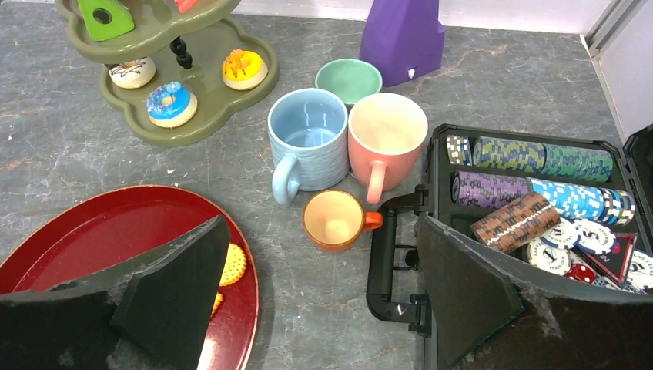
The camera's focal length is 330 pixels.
- Which half, top or bottom, does the red plate at [152, 212] occupy after the frame is given a three-quarter turn clockwise?
a) bottom
b) top
- a
- Where would the red plate at [152, 212] land, bottom or top, once the image is given a quarter-turn counterclockwise?
a) bottom
b) top
- a
